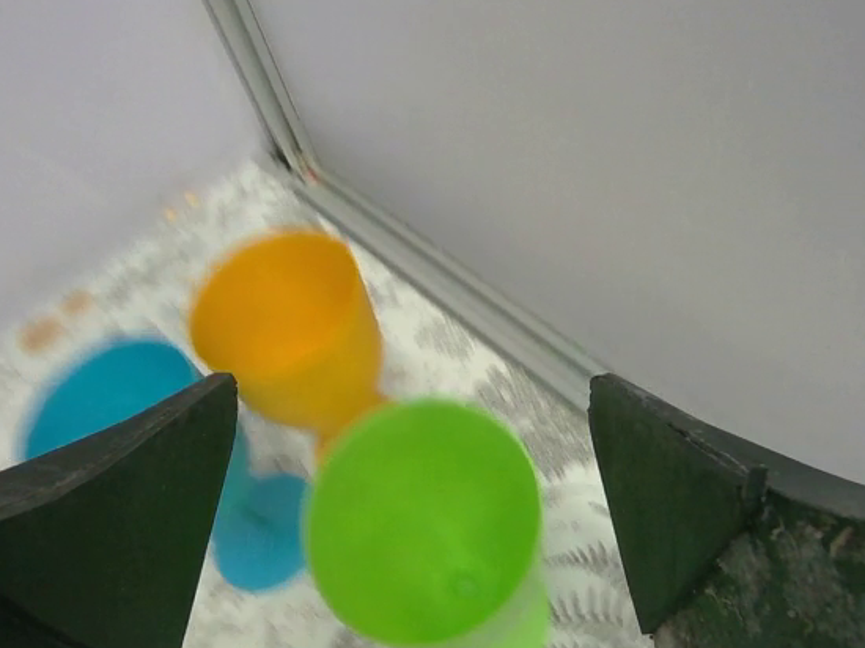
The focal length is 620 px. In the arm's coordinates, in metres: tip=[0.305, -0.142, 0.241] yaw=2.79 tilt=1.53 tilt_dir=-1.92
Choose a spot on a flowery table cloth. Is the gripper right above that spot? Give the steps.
Flowery table cloth: at (277, 637)
Where the gripper would land: (496, 580)
Offset right in the picture ~ -0.133 m
Offset up in the picture ~ -0.009 m
Picture right, in the arm's axes = (cos(yaw), sin(yaw)) = (cos(2.79), sin(2.79)) = (-0.939, 0.344)
Picture up, in the arm's axes = (-sin(yaw), cos(yaw)) = (-0.344, -0.939)
Move = offset right * picture right + offset up * picture up = -0.133 * (-0.939, 0.344) + (-0.009) * (-0.344, -0.939) = (0.128, -0.037) m
Goal = tip + move = (0.305, -0.142) + (0.128, -0.037) = (0.433, -0.179) m
Distance to move = sqrt(0.128**2 + (-0.037)**2) = 0.133 m
Lined up (within 0.02 m)? 0.133 >= 0.02, so no
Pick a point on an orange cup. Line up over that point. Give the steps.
Orange cup: at (285, 321)
Where the gripper would land: (496, 580)
Offset right in the picture ~ -0.096 m
Offset up in the picture ~ 0.121 m
Picture right, in the arm's axes = (cos(yaw), sin(yaw)) = (cos(2.79), sin(2.79)) = (-0.939, 0.344)
Picture up, in the arm's axes = (-sin(yaw), cos(yaw)) = (-0.344, -0.939)
Move = offset right * picture right + offset up * picture up = -0.096 * (-0.939, 0.344) + 0.121 * (-0.344, -0.939) = (0.049, -0.147) m
Goal = tip + move = (0.305, -0.142) + (0.049, -0.147) = (0.354, -0.289) m
Distance to move = sqrt(0.049**2 + (-0.147)**2) = 0.155 m
Lined up to begin with (within 0.02 m)? 0.155 >= 0.02, so no
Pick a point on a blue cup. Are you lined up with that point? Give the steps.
Blue cup: at (128, 373)
Where the gripper would land: (496, 580)
Offset right in the picture ~ -0.156 m
Offset up in the picture ~ 0.078 m
Picture right, in the arm's axes = (cos(yaw), sin(yaw)) = (cos(2.79), sin(2.79)) = (-0.939, 0.344)
Picture up, in the arm's axes = (-sin(yaw), cos(yaw)) = (-0.344, -0.939)
Move = offset right * picture right + offset up * picture up = -0.156 * (-0.939, 0.344) + 0.078 * (-0.344, -0.939) = (0.120, -0.127) m
Goal = tip + move = (0.305, -0.142) + (0.120, -0.127) = (0.425, -0.269) m
Distance to move = sqrt(0.120**2 + (-0.127)**2) = 0.175 m
Lined up (within 0.02 m)? 0.175 >= 0.02, so no
